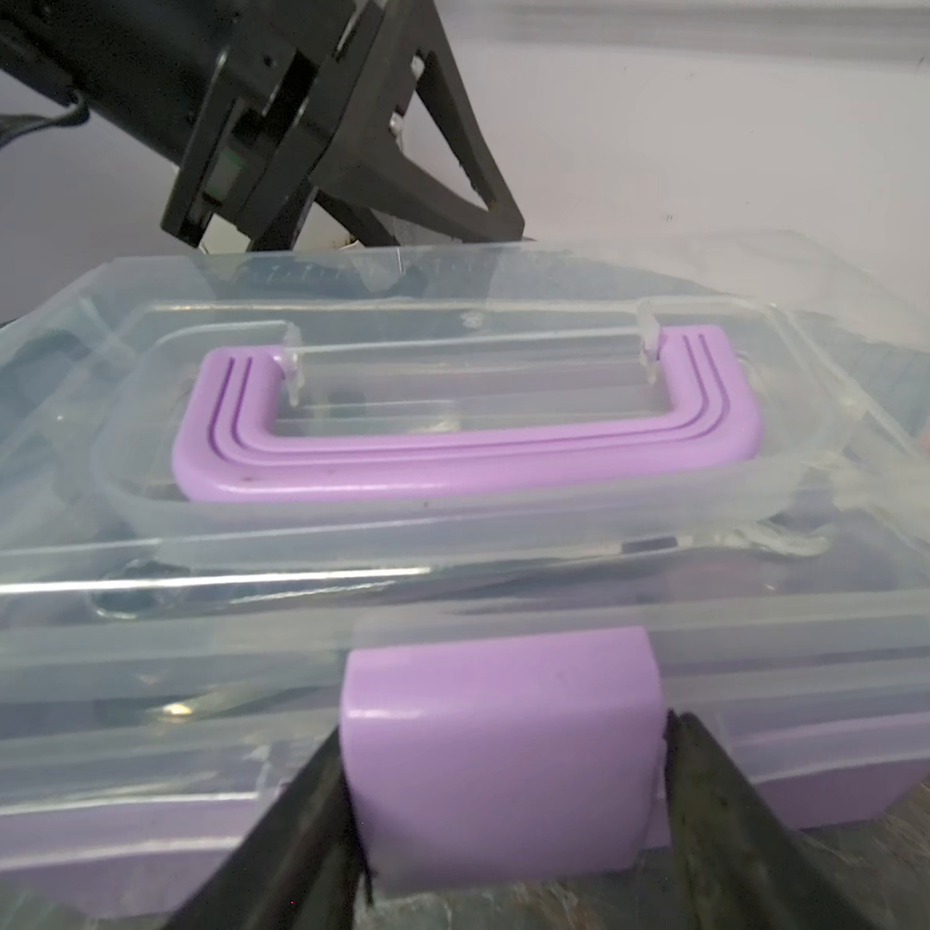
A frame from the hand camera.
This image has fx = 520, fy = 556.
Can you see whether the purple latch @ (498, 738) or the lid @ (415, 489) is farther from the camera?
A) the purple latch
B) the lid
B

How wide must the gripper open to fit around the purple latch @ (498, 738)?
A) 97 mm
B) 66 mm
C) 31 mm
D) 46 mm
D

